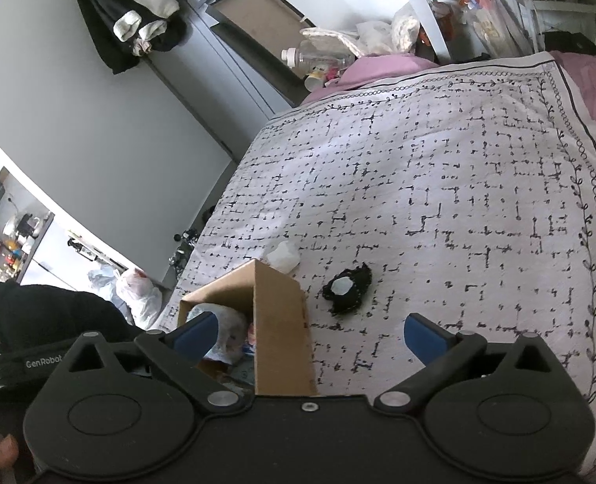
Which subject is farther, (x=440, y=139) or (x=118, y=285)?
(x=118, y=285)

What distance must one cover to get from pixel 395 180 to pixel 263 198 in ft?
0.914

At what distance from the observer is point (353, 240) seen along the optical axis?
1.220 ft

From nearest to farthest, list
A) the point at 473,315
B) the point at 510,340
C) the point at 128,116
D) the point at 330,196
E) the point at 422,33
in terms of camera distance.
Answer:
the point at 510,340, the point at 473,315, the point at 330,196, the point at 422,33, the point at 128,116

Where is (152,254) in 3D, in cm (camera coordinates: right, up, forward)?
(-77.1, -6.4, 141.1)

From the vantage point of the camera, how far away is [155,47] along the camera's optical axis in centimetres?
103.6

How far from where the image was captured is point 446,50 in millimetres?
590

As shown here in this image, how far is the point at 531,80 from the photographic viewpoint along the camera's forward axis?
33.1 centimetres

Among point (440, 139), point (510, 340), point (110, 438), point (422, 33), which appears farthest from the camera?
point (422, 33)

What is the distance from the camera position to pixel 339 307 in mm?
322

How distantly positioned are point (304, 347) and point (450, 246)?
7.61 inches

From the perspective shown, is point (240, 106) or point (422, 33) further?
point (240, 106)

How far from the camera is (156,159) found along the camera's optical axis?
1417 mm

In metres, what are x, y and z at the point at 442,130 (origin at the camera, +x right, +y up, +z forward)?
(0.221, 0.172, 0.389)

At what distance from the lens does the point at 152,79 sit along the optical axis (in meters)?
1.331

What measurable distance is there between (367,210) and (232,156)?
5.245 feet

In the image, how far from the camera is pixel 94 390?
0.161 feet

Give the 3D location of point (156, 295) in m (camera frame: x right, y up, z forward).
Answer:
(-0.749, -0.281, 1.406)

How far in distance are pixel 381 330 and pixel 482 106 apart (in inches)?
15.08

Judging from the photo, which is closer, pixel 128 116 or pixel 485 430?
pixel 485 430

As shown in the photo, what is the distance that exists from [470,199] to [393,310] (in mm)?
160

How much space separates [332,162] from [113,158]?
123.8cm

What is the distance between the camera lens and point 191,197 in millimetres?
1606
